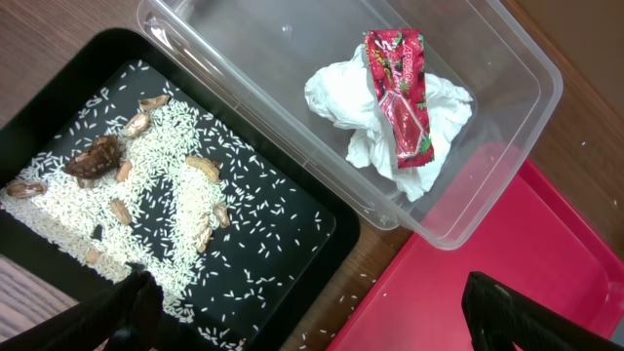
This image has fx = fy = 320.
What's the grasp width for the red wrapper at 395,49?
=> 4.3 centimetres
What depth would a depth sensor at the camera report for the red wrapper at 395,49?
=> 29.5 centimetres
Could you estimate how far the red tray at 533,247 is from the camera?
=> 38.3 centimetres
